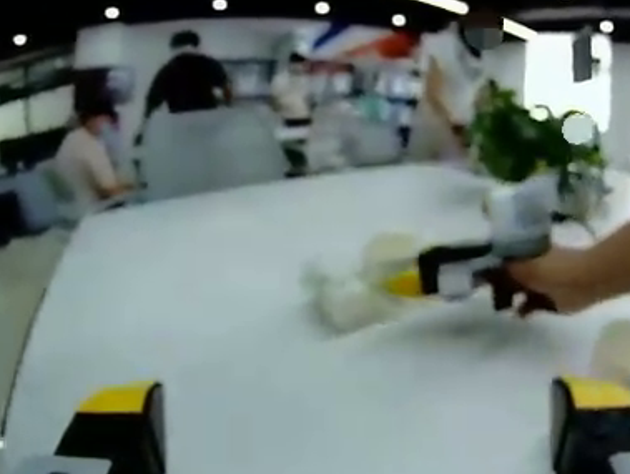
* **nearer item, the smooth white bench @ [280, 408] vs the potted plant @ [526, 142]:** the smooth white bench
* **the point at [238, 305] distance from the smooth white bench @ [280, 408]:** 7.5 inches
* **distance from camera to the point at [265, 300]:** 18.3 inches
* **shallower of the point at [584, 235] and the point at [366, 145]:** the point at [584, 235]
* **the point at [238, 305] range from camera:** 17.9 inches
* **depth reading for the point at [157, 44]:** 160.3 inches
